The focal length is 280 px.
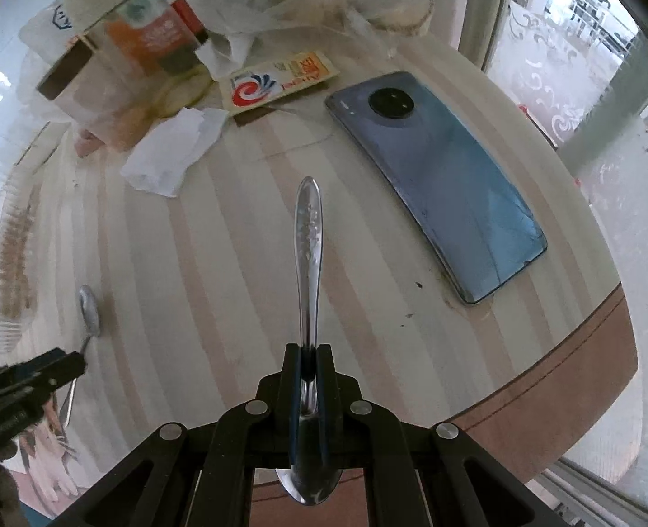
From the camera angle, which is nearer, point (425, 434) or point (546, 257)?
point (425, 434)

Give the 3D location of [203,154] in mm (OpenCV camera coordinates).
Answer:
(-86, -80, 179)

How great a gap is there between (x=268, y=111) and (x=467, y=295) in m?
0.176

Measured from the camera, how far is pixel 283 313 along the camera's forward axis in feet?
0.467

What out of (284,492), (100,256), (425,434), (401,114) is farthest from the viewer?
(100,256)

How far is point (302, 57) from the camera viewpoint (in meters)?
0.185

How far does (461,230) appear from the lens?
5.24 inches

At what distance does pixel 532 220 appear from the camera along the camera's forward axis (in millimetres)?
131

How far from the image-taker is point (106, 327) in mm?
157

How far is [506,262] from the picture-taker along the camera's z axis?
126 mm

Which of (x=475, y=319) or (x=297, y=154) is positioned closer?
(x=475, y=319)

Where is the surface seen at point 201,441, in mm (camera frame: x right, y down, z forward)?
(-34, 49, 60)

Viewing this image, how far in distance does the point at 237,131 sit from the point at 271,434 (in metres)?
0.190

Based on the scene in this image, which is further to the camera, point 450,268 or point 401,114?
point 401,114

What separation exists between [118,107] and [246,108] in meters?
0.121

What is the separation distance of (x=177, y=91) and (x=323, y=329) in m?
0.249

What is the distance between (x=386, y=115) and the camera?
0.154m

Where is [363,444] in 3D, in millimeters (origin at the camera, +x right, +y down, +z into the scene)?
(11, 47, 62)

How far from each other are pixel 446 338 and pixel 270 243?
107mm

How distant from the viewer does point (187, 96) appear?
197mm

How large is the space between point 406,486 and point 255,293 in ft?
0.398

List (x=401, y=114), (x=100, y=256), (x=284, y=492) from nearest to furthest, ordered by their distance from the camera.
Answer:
(x=284, y=492) < (x=401, y=114) < (x=100, y=256)

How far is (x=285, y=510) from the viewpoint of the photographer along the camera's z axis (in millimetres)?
112
